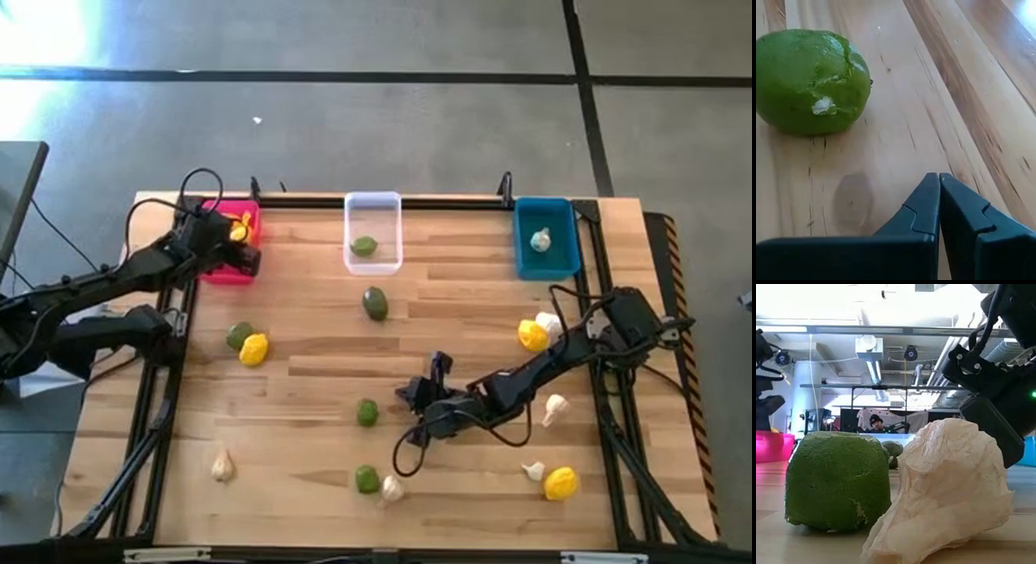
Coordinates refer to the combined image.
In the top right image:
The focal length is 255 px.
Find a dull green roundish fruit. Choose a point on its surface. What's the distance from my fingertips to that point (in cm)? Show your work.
Where the fingertips would meet: at (942, 184), depth ≈ 10.9 cm
Dull green roundish fruit: at (806, 79), depth ≈ 10.2 cm
Forward = object depth − fingertip depth = 10.2 − 10.9 = -0.7 cm
Right of the fingertips ≈ -5.6 cm
Down from the fingertips ≈ -4.3 cm
Total distance = √(forward² + right² + down²) = √((-0.7)² + (-5.6)² + (-4.3)²) = 7.1 cm
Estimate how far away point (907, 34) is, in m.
0.18
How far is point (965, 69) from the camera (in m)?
0.17
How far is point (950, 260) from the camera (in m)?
0.08
